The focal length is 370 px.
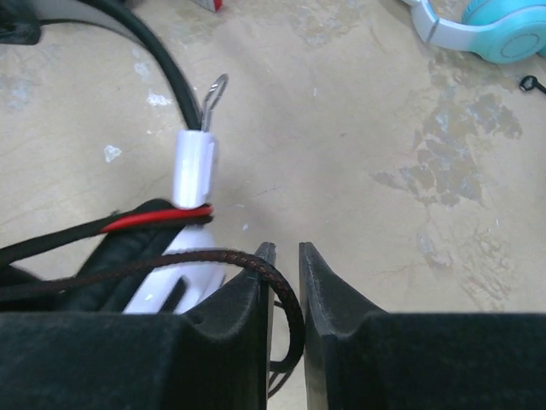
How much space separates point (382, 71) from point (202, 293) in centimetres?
32.6

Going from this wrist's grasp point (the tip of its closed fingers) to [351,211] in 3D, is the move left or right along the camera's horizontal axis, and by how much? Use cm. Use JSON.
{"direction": "right", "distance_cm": 7.4}

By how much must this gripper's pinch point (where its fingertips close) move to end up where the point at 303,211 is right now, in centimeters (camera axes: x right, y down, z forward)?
(2.5, -1.1, 22.4)

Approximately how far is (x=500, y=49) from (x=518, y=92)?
6.7 cm

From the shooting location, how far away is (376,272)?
36.8 centimetres

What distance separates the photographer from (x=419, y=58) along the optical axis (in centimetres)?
39.3

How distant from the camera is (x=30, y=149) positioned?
1.229 feet

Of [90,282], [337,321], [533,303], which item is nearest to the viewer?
[337,321]

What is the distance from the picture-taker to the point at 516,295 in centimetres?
36.8

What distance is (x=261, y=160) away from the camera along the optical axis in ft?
1.239

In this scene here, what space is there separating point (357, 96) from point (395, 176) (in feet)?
0.303

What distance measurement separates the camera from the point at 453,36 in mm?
353

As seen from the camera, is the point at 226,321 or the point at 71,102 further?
the point at 71,102

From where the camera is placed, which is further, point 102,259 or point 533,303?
point 533,303

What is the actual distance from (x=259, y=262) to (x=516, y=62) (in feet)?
1.405

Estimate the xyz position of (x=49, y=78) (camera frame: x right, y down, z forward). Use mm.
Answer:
(-224, -127, 382)

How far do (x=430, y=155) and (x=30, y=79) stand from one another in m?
0.415

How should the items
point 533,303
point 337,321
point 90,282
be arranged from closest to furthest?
1. point 337,321
2. point 90,282
3. point 533,303

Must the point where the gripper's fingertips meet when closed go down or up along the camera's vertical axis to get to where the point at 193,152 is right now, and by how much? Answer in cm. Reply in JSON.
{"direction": "up", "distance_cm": 4.0}

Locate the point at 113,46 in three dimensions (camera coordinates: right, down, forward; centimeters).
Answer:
(-16.3, -16.2, 38.7)

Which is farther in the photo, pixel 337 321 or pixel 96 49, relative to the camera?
pixel 96 49

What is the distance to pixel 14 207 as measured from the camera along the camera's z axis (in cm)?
36.9

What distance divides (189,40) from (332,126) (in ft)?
0.566

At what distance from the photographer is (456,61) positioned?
393mm

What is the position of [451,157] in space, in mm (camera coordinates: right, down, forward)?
(189, -50, 382)

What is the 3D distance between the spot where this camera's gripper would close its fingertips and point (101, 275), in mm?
73

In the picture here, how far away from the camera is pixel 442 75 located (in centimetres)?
39.1
